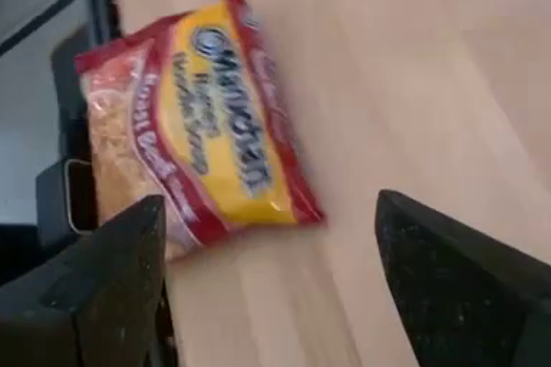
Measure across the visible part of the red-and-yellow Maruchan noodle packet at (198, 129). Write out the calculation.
Actual span ≈ 10.6 cm
Endpoints: (94, 162), (283, 103)
Apparent span = √((283 - 94)² + (162 - 103)²) = 198 px
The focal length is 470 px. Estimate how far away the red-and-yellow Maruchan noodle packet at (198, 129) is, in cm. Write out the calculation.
Depth = focal length × actual span / apparent span = 470 × 10.6 / 198 = 25.2 cm
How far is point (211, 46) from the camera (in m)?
0.244
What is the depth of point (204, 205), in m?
0.220
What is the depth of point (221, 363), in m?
0.233
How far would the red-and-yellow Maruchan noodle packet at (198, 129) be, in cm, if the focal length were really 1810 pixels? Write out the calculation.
Depth = focal length × actual span / apparent span = 1810 × 10.6 / 198 = 96.9 cm
